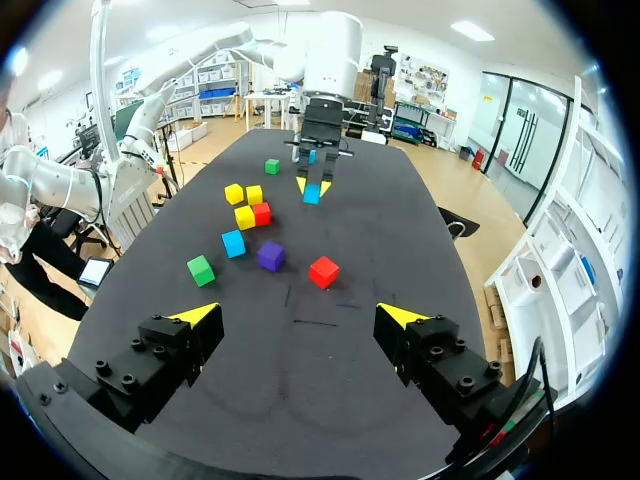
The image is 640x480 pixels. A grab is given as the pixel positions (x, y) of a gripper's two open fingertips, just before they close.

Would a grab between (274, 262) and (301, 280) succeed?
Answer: No

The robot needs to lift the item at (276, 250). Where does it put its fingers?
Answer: [[262, 278], [285, 245]]

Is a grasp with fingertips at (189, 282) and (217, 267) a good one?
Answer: Yes

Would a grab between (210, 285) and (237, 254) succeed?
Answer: No

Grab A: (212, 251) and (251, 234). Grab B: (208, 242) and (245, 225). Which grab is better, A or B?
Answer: A

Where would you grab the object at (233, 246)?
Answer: [[220, 252], [249, 243]]

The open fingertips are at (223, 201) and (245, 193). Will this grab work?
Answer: Yes

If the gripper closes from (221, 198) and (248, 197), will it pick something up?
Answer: No

